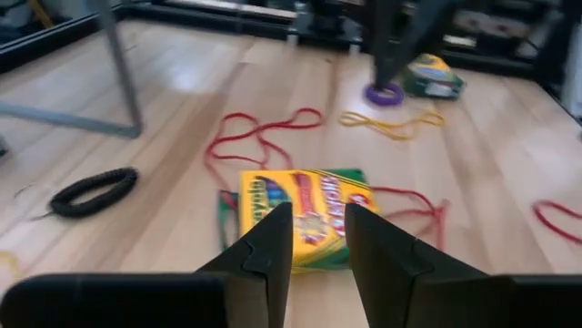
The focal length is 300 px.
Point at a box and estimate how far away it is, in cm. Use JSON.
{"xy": [305, 214], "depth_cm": 19.7}
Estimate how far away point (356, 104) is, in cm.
37.2
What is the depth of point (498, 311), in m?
0.039
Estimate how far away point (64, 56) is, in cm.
39.5
